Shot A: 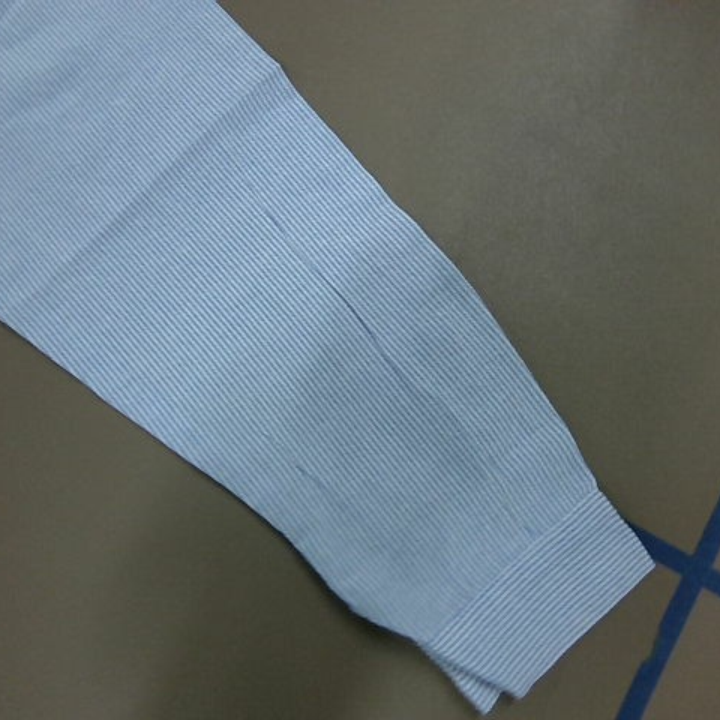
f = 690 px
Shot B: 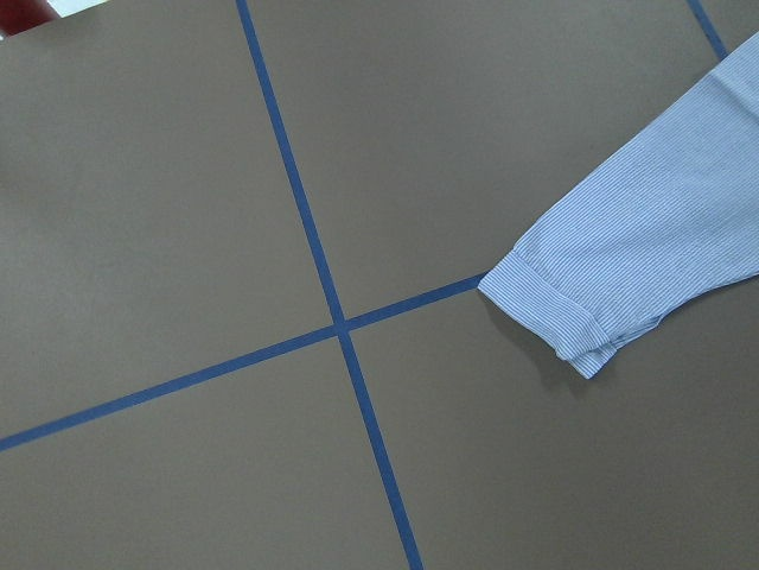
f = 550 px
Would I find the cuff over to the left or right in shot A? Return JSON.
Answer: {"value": "right"}
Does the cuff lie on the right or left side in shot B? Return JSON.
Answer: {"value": "right"}
